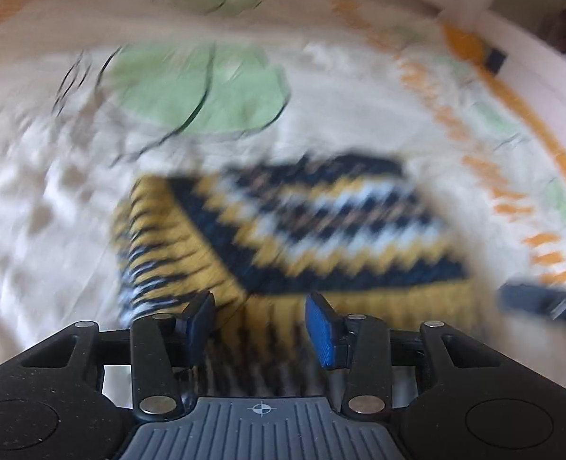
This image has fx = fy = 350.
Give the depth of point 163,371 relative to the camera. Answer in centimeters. 7.2 centimetres
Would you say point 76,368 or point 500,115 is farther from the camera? point 500,115
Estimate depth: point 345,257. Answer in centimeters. 20.2 centimetres
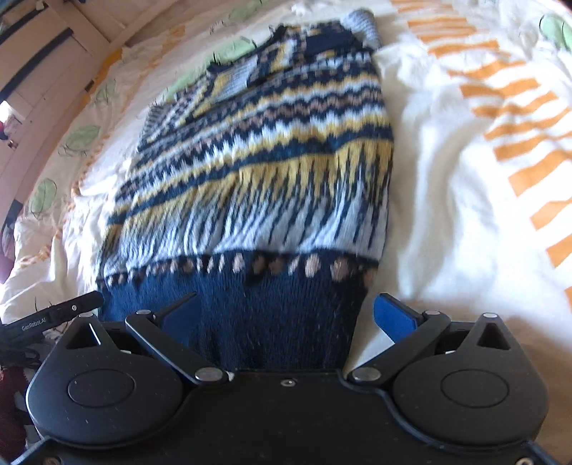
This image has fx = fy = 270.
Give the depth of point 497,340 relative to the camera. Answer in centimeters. 6.4 centimetres
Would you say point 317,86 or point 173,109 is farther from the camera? point 173,109
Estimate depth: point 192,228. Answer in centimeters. 22.4 centimetres
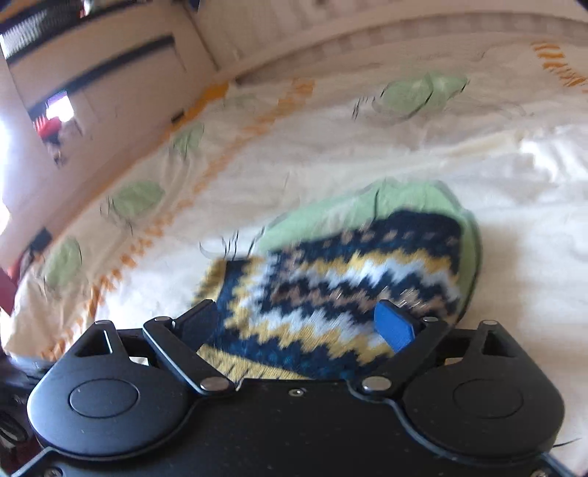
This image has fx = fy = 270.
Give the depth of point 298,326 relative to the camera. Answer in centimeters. 16.5 centimetres
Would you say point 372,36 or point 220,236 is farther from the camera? point 372,36
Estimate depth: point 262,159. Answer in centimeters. 52.9 centimetres
